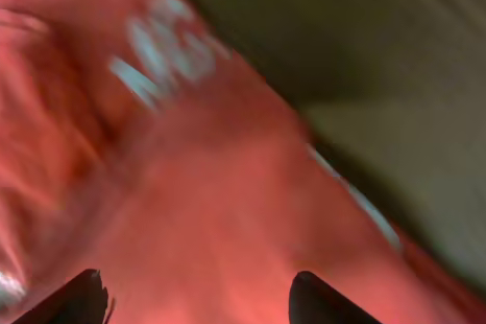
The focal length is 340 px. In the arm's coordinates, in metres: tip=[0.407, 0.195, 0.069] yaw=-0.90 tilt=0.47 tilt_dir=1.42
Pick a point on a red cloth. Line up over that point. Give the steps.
Red cloth: at (51, 181)
Where the gripper would land: (239, 232)
Offset right in the picture ~ -0.102 m
Offset up in the picture ~ 0.017 m
Picture right, in the arm's axes = (cos(yaw), sin(yaw)) = (cos(-0.90), sin(-0.90)) = (0.622, -0.783)
Picture up, in the arm's axes = (-sin(yaw), cos(yaw)) = (0.783, 0.622)
Move = offset right * picture right + offset up * picture up = -0.102 * (0.622, -0.783) + 0.017 * (0.783, 0.622) = (-0.050, 0.090) m
Target = tip + move = (0.407, 0.195) + (-0.050, 0.090) = (0.357, 0.285) m
Distance to move = sqrt((-0.050)**2 + 0.090**2) = 0.103 m
Lined up to begin with (within 0.02 m)? 0.103 >= 0.02, so no
